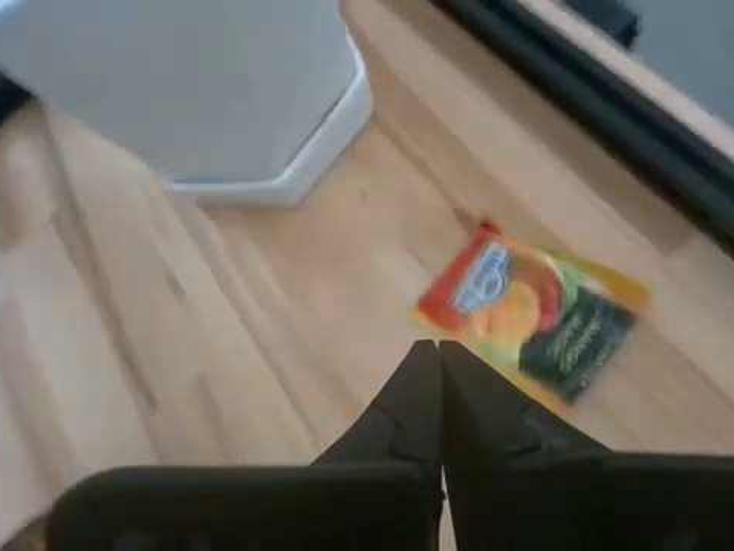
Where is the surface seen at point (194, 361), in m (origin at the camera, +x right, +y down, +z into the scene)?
(-0.085, 0.043, 0.251)

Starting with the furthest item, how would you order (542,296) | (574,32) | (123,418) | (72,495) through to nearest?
(123,418) → (574,32) → (542,296) → (72,495)

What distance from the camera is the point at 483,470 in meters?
0.069

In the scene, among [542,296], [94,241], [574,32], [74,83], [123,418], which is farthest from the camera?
[94,241]

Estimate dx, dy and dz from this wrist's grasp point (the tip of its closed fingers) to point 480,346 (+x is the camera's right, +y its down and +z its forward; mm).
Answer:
(32, 10, 96)

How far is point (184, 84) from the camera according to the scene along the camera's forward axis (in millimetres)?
178

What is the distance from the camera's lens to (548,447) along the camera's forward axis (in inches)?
2.38

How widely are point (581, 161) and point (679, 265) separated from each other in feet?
0.197

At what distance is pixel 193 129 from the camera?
203mm

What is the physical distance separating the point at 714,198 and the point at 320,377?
17.6 cm

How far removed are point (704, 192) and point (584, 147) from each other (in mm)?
53

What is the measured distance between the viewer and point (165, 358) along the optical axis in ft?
0.842

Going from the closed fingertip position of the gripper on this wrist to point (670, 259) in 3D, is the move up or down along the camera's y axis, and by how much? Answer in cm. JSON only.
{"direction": "up", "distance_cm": 2.6}

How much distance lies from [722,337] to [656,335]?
2.2 cm

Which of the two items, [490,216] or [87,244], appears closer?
[490,216]

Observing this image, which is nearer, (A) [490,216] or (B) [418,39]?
(A) [490,216]

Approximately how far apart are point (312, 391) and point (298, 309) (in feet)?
0.129

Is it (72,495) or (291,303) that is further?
(291,303)

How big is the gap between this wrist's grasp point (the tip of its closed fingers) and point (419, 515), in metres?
0.074

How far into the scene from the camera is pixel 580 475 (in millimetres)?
44

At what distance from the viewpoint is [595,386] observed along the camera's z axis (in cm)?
18.7

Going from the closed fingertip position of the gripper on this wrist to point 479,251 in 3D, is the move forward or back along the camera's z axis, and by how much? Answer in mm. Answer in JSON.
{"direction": "forward", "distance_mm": 98}

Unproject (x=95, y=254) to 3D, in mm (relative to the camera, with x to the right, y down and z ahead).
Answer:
(-157, -12, 294)

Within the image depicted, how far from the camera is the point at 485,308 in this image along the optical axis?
0.673 feet

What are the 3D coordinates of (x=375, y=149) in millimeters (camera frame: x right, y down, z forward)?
(5, -64, 251)

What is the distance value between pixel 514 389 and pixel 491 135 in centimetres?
17.8

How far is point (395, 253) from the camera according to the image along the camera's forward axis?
0.759ft
